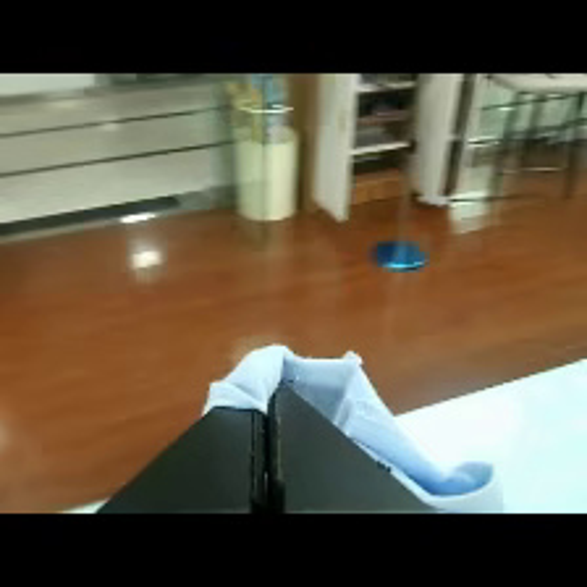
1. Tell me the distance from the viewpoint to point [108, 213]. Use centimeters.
306.5
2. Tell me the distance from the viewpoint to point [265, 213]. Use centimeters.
306.5
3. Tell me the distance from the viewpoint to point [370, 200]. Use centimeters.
314.3
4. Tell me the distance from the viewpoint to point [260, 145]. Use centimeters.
286.0
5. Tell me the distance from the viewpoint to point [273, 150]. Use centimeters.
287.1
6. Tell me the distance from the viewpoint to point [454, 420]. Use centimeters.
99.4
